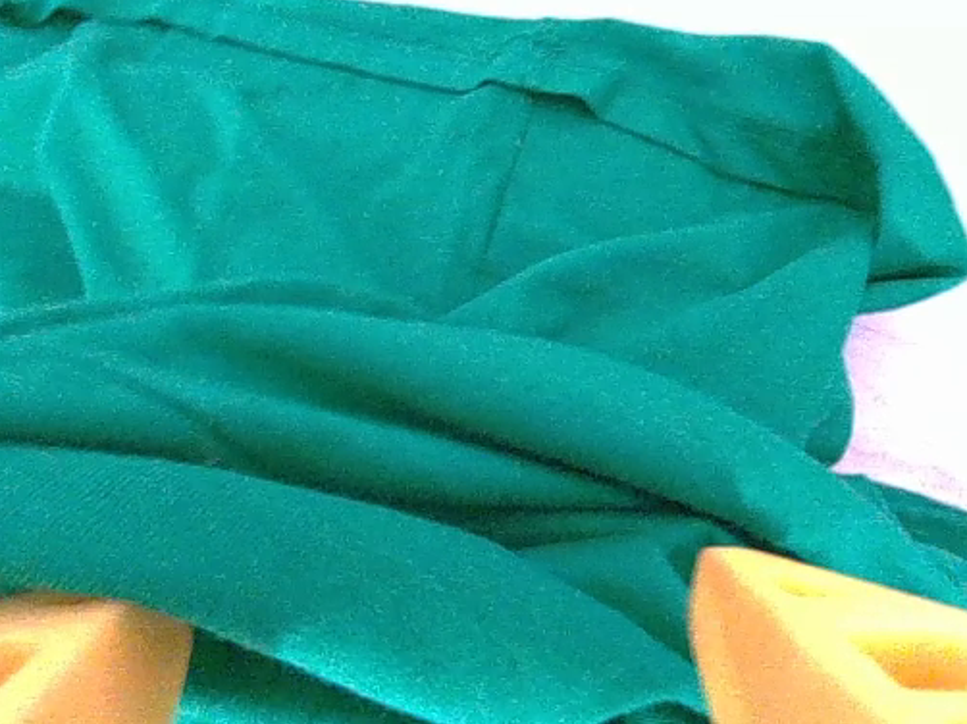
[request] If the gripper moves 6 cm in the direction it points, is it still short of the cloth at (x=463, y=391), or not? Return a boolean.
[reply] False
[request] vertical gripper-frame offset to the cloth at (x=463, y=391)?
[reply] Up: 0.2 cm
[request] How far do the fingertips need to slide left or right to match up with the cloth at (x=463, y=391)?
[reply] Right: 0.5 cm
